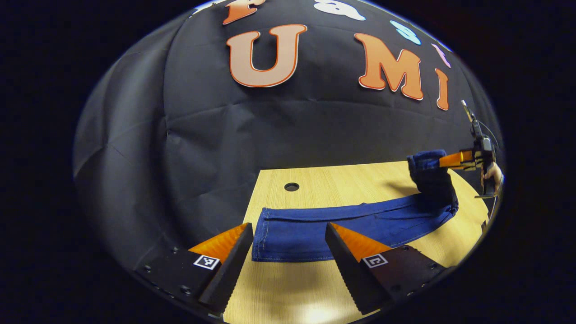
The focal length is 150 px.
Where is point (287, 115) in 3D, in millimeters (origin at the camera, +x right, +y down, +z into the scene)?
(-2, -194, 510)

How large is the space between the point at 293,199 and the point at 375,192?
10.75 inches

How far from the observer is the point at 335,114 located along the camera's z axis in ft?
1.637

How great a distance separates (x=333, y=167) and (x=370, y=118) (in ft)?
0.949

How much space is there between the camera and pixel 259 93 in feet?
1.520

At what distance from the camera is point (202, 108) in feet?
1.489

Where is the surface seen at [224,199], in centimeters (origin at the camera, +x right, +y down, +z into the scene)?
(-28.4, 18.9, 58.5)

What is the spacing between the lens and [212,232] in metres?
0.520

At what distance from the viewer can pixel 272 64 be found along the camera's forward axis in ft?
1.278

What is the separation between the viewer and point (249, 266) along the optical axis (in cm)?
20.7

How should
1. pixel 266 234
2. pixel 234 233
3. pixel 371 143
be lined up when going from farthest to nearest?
1. pixel 371 143
2. pixel 266 234
3. pixel 234 233

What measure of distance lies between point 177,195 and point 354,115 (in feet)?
2.666

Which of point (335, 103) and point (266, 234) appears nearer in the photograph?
point (266, 234)

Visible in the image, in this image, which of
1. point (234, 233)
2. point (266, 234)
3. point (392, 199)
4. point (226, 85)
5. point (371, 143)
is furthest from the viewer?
point (371, 143)

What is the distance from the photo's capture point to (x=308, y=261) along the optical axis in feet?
0.716

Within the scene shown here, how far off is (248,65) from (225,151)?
39.9 centimetres

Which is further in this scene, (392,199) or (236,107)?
(236,107)

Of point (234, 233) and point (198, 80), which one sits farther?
point (198, 80)

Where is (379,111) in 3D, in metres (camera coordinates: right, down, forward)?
(0.375, -0.238, 0.474)

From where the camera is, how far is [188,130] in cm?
46.1

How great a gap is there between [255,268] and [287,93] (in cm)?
58.0

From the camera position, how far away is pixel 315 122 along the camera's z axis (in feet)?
1.712

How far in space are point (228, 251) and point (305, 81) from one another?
0.544m
